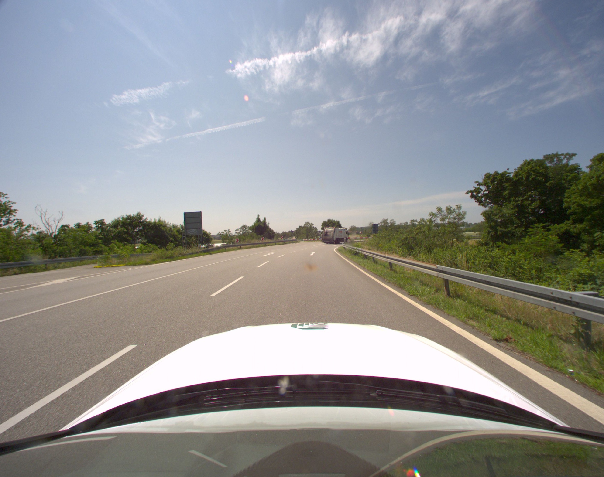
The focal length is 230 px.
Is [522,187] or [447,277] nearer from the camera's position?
[447,277]

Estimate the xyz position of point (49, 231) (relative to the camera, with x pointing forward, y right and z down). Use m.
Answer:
(20.90, -23.75, -0.49)

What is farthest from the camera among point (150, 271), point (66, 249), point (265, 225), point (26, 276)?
point (265, 225)

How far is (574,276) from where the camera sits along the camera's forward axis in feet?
19.7

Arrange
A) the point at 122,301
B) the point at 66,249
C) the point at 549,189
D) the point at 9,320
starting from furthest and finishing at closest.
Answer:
the point at 549,189 → the point at 66,249 → the point at 122,301 → the point at 9,320

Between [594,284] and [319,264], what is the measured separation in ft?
31.6

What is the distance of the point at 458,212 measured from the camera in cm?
1646

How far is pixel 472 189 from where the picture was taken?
127ft

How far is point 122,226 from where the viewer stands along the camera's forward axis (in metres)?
33.7

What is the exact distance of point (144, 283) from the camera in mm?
8005

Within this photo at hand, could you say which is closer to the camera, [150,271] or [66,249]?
[150,271]

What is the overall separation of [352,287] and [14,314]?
784 centimetres

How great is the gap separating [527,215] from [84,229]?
56530 millimetres

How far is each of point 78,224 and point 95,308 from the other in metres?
27.3

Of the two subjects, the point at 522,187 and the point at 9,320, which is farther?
the point at 522,187

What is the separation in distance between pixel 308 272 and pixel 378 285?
3643mm

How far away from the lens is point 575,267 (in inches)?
243

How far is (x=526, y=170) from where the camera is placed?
3312 cm

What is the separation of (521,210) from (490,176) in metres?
6.78

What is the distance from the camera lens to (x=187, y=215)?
79.4 ft

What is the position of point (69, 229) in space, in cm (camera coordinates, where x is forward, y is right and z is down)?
(2283, -2390, -71)

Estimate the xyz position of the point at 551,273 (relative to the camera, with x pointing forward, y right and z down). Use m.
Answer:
(6.83, 7.41, 1.08)

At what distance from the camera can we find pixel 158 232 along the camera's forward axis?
3799 centimetres
